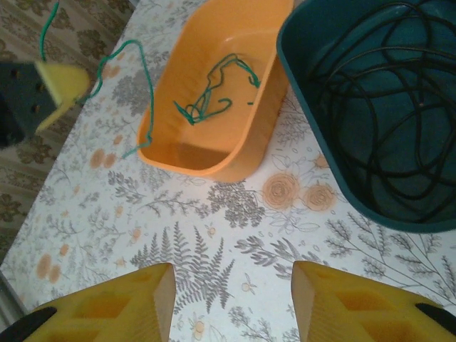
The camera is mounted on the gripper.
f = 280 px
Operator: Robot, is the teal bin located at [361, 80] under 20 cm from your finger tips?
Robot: no
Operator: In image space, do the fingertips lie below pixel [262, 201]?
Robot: yes
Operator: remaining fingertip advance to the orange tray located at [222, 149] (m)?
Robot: 0.259
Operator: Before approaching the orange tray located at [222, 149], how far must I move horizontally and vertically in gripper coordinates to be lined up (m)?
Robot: 0.008 to the left, 0.052 down
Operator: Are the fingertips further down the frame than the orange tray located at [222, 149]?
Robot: yes
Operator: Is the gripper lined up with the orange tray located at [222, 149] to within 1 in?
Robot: no
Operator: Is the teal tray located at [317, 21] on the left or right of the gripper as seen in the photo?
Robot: right
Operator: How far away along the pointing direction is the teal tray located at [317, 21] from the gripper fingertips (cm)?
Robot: 25.3
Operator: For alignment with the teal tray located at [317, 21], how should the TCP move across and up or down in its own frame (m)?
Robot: 0.091 to the right, 0.091 up
